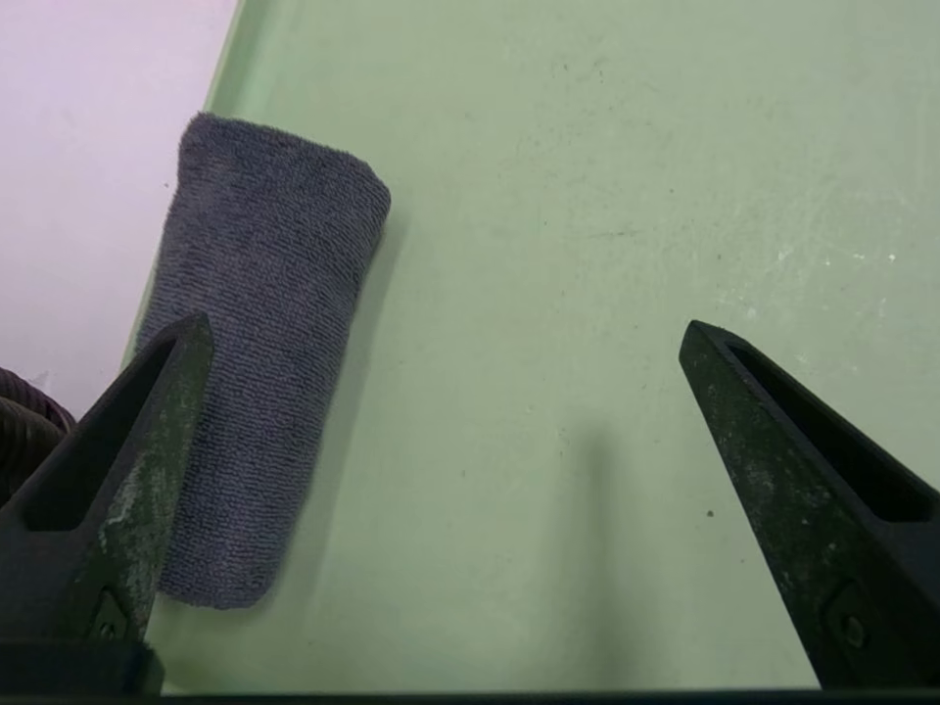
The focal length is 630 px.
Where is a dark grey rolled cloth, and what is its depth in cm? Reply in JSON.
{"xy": [266, 324], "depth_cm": 15.9}
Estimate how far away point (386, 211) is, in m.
0.189
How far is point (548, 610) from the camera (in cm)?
16.5
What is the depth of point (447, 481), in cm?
17.9
